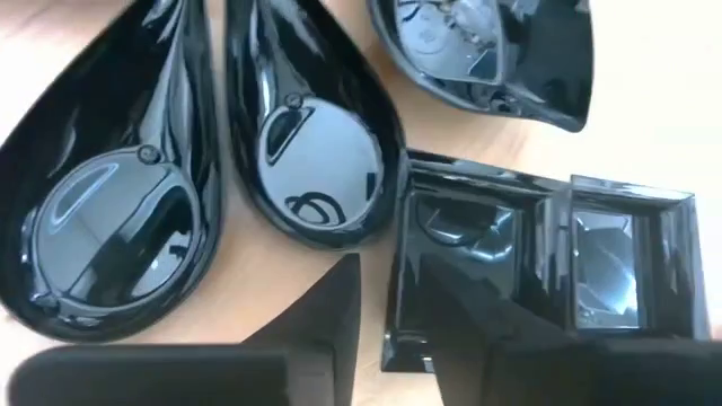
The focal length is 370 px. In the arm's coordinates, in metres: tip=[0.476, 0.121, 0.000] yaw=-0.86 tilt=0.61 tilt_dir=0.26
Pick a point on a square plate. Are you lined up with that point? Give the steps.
Square plate: pixel (485, 265)
Going straight down, the gripper lands at: (392, 268)
Gap right in the picture ≈ 0.035 m
Gap up in the picture ≈ 0.001 m
Picture right, in the arm's axes = (cos(yaw), sin(yaw)) = (cos(-0.86), sin(-0.86)) = (0.652, -0.758)
Picture up, in the arm's axes = (-sin(yaw), cos(yaw)) = (0.758, 0.652)
Move = gap right × picture right + gap up × picture up = 0.035 × (0.652, -0.758) + 0.001 × (0.758, 0.652) = (0.024, -0.026) m
Target = tip + move = (0.476, 0.121) + (0.024, -0.026) = (0.500, 0.095) m
Length of the move = √(0.024² + (-0.026)²) = 0.035 m
Lined up (within 0.02 m)? 0.035 ≥ 0.02, so no
